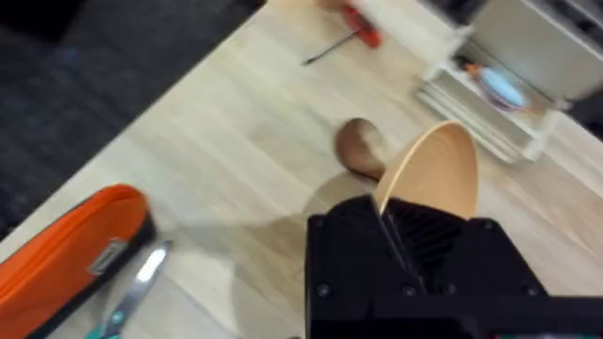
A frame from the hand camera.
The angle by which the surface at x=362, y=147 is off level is 4 degrees.
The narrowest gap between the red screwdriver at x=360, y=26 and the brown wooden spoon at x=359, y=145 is 0.105 meters.
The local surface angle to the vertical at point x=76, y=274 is 19 degrees.
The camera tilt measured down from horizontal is 71 degrees.
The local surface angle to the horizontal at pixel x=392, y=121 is 0 degrees.
